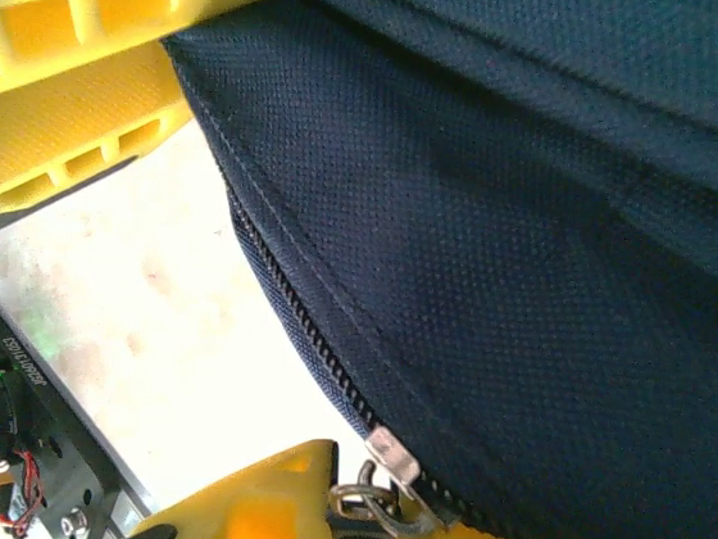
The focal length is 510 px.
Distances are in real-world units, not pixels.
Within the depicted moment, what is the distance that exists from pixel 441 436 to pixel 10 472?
1.097 ft

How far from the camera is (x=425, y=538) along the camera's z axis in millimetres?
60

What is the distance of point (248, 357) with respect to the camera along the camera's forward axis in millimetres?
196

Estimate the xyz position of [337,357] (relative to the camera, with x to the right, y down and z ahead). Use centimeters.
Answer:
(-0.3, 1.3, 7.4)

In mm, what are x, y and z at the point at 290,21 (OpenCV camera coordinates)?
(-11, -40, 82)

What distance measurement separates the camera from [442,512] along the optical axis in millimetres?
62

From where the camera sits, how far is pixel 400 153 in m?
0.074

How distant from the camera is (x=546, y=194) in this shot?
0.241 feet

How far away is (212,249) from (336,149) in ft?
0.449

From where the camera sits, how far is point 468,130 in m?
0.077

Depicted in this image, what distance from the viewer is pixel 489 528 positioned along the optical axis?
0.201ft

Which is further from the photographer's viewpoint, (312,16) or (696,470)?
(312,16)

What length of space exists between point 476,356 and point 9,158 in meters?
0.083

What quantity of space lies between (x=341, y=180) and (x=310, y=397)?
0.121 m

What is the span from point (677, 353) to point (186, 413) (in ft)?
0.659

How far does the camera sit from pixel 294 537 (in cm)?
6.1

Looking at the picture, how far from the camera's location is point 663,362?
64 millimetres

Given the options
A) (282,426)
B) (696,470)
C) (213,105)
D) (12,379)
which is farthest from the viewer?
(12,379)

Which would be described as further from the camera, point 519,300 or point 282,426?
point 282,426

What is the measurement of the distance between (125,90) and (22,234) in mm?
244

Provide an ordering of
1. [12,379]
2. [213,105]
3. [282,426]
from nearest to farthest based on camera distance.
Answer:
[213,105] → [282,426] → [12,379]

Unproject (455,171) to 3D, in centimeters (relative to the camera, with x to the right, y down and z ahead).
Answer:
(1.4, -1.4, 7.3)

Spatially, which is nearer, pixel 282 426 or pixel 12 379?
pixel 282 426
